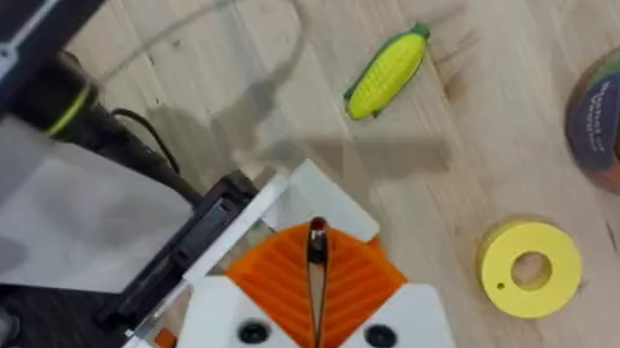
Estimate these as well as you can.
Operator: Please estimate the real-world length of the vegetable, taking its longest visible dimension. Use mm. Digits only.
Robot: 95
Operator: gripper aperture needed for the vegetable, in mm? Digits only.
Robot: 35
Operator: So how far away from us is the vegetable in this picture, in mm? Digits only.
Robot: 360
